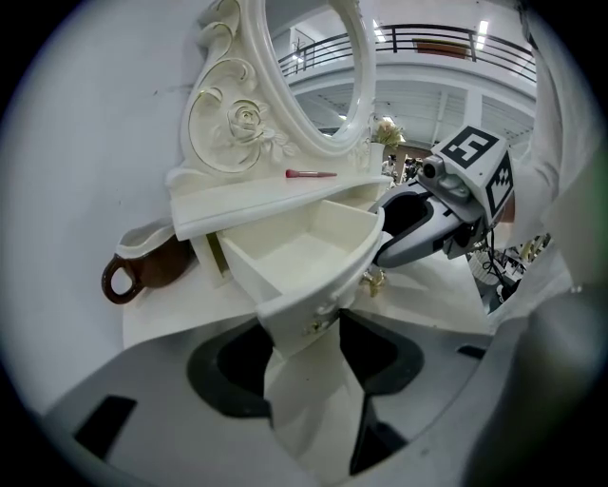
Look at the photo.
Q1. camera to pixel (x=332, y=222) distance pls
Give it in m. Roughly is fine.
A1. I'd say 0.16 meters.

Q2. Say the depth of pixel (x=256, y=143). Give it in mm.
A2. 202 millimeters, roughly.

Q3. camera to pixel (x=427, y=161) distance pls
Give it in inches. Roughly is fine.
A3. I'd estimate 5 inches.

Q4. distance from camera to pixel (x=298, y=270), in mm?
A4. Its depth is about 139 millimeters.

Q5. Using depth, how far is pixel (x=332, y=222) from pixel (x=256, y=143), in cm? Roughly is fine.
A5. Straight line: 19 centimeters.

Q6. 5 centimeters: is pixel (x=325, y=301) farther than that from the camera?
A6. Yes

